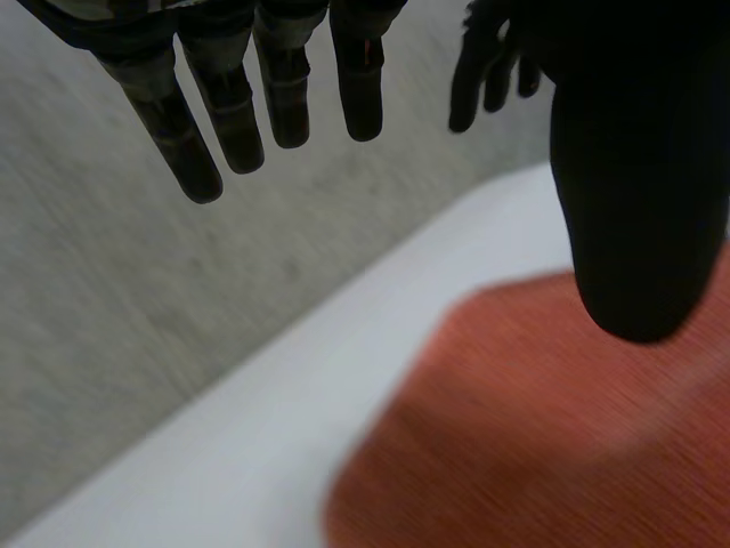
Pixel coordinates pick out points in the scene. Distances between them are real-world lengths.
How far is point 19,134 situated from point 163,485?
16.65 inches

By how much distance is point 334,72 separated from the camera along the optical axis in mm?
730

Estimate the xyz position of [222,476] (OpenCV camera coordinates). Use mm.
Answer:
(-114, 159, 355)

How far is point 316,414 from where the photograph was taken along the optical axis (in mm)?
365

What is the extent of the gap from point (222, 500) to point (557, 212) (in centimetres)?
43.2

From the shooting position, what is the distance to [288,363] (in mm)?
520

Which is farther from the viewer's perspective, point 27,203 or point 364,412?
point 27,203

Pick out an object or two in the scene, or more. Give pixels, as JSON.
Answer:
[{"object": "towel", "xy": [548, 434]}]

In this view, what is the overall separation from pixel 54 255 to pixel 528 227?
1.796 feet

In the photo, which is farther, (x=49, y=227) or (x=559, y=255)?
(x=49, y=227)

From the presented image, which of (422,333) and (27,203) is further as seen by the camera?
(27,203)

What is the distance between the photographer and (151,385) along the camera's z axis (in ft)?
1.843

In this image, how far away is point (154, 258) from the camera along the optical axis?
57.2cm

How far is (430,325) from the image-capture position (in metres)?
0.406

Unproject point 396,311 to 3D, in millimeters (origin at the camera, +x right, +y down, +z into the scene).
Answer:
(33, 36, 486)

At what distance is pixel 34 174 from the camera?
0.510 metres

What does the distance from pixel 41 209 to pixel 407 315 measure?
1.431ft

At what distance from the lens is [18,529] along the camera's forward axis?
0.485m
